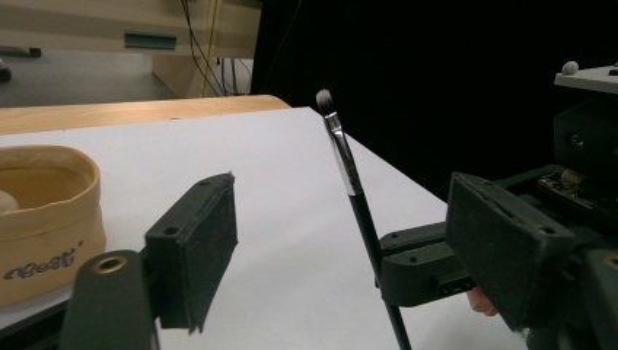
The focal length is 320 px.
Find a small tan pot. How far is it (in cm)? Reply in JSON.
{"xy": [44, 219], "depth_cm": 17.8}
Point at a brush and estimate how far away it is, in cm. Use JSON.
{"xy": [343, 153], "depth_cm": 10.4}
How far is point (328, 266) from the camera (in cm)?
30.7
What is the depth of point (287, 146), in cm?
47.2
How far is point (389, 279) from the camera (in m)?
0.125
